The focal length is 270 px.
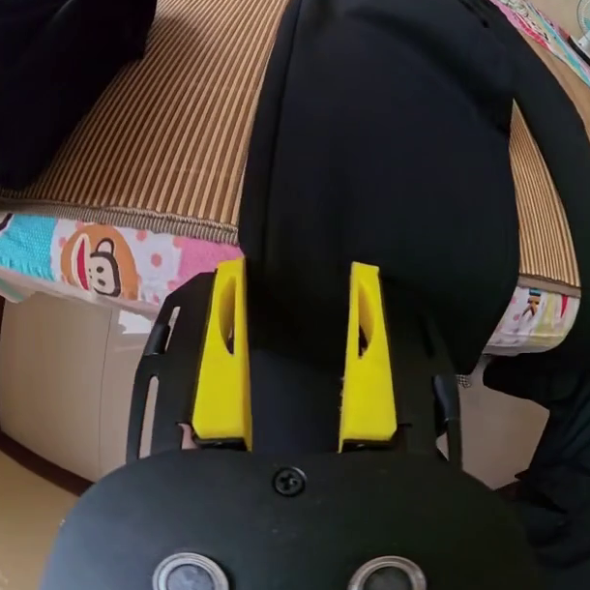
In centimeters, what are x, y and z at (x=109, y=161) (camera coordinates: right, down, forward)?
(-16.3, -11.2, 18.9)

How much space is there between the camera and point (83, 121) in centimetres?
19.0

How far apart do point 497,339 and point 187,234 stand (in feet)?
0.96

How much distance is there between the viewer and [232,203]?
19.4cm

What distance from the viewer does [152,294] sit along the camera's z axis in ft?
0.65

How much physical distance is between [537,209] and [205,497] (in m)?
0.37

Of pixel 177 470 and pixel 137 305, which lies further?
pixel 137 305

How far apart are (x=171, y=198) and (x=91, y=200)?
0.07 metres

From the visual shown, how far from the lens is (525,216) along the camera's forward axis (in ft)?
0.72

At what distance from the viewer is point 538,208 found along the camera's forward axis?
0.23 meters

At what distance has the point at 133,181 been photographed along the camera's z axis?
0.19m

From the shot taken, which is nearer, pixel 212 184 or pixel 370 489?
pixel 370 489

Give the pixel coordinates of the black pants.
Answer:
[385,134]

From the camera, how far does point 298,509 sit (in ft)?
0.15

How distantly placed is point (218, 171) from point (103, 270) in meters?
0.12

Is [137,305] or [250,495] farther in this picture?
[137,305]

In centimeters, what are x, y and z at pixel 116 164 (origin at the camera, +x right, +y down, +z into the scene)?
(-15.4, -10.7, 18.9)

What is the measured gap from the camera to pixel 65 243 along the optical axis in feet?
0.60
